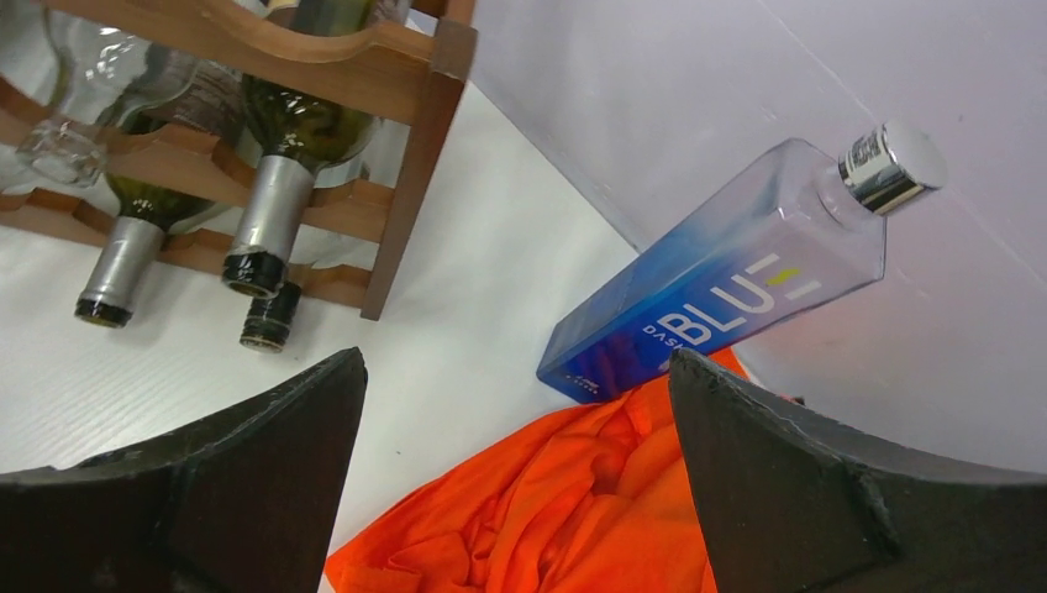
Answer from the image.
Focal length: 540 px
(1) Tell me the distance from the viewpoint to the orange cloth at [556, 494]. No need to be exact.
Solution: It's roughly 37 centimeters from the lens.
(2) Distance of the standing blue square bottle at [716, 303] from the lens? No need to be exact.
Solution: Close to 28 centimeters.
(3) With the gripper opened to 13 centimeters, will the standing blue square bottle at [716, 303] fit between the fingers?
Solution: Yes
